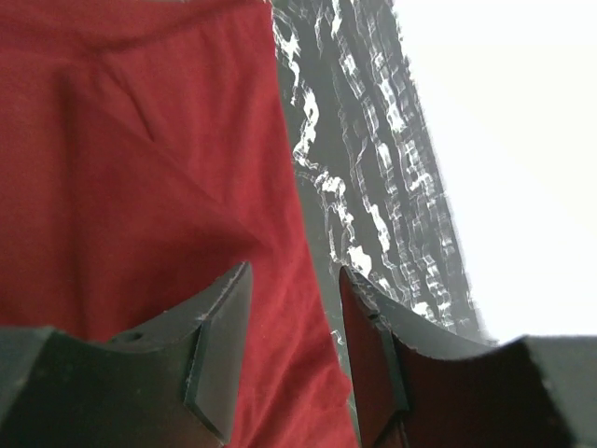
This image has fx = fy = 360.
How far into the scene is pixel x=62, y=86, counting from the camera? Pixel x=62, y=86 appears at a camera distance of 161 mm.
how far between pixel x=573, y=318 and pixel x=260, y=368 Measured point to point, pixel x=573, y=318 and pixel x=260, y=368 are 595 mm apart.
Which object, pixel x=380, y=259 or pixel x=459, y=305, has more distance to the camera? Of the pair pixel x=380, y=259 and pixel x=459, y=305, the one farther out is pixel x=459, y=305.
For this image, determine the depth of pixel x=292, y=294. Measured from the camera, pixel x=292, y=294 is 259 mm away.
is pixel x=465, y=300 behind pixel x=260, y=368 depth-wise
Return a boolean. True
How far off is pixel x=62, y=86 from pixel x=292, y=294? The estimated distance from pixel x=62, y=86 to pixel x=292, y=294 is 179 mm.
